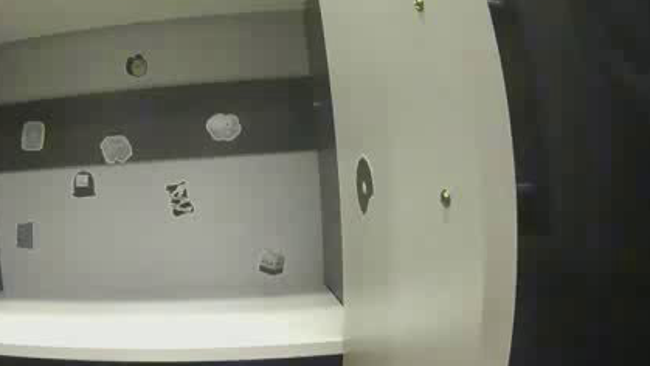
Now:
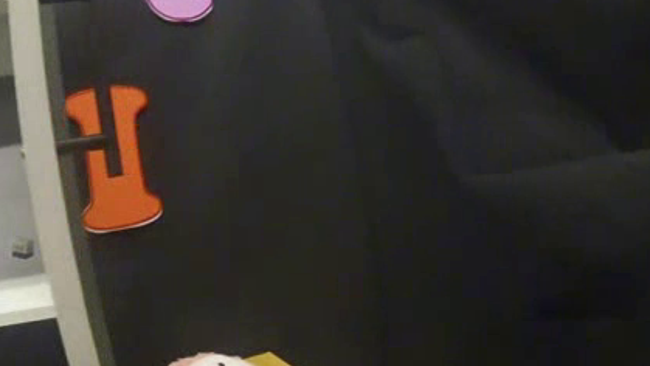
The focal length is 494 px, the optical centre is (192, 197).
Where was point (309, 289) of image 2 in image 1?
[537, 331]
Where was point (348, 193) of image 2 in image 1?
[589, 232]
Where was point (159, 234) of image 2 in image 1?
hidden
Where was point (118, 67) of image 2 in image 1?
hidden
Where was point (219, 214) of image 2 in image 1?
hidden
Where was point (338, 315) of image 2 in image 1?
[556, 361]
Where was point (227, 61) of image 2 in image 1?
hidden
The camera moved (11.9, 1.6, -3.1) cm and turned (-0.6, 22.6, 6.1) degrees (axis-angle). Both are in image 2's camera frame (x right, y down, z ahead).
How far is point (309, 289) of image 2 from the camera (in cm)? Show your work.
Match in image 1: (537, 331)
Lens distortion: too large to triangulate
Depth ≈ 110.6 cm
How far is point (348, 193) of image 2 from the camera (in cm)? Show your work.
Match in image 1: (589, 232)
Lens distortion: too large to triangulate
Depth ≈ 112.6 cm
